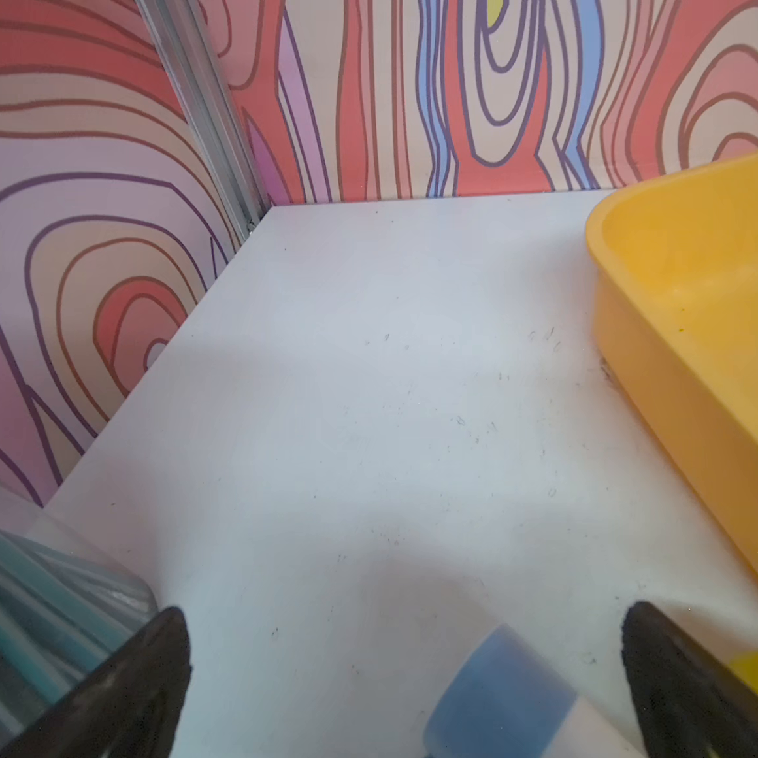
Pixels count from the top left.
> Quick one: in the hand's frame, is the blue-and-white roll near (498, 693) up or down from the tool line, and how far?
Down by 0.044 m.
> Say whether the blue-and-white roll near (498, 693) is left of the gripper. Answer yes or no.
No.
